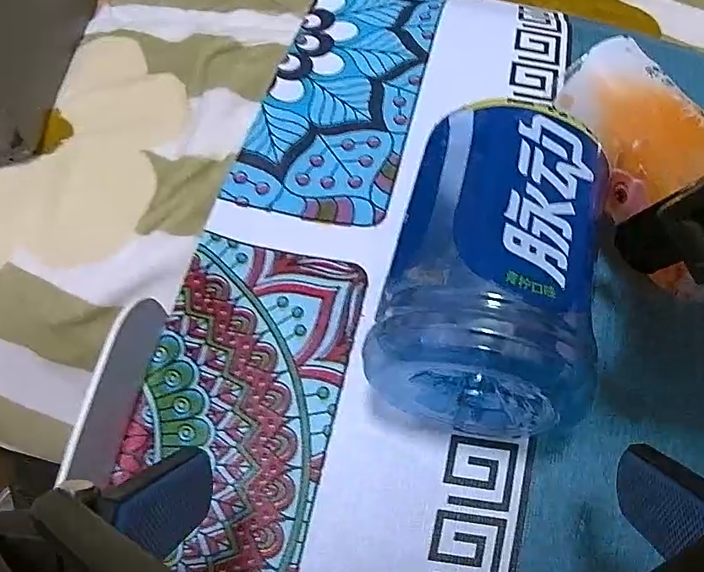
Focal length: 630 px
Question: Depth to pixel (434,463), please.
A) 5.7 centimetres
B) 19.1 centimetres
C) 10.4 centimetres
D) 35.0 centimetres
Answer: B

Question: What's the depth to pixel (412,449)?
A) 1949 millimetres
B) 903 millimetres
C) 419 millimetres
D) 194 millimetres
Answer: D

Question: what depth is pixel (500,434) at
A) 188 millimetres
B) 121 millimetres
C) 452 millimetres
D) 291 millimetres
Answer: A

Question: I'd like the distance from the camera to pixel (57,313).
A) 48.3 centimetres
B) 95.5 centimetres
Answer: A

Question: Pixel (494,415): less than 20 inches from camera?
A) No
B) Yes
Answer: B

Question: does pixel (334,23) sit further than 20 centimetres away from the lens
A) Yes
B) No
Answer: A

